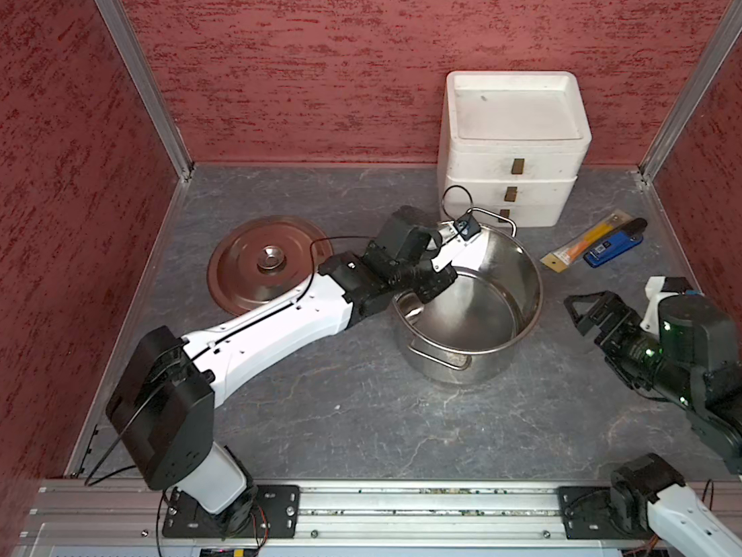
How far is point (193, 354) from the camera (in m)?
0.453
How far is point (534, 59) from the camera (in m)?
1.032
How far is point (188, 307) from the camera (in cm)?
98.3
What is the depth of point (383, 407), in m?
0.858
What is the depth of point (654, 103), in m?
1.133
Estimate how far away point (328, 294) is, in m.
0.552
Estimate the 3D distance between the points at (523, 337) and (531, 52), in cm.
59.3
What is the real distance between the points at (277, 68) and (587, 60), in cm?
66.4
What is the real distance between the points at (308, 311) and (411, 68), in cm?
67.4
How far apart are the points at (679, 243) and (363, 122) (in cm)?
80.3
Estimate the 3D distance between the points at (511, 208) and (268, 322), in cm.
69.6
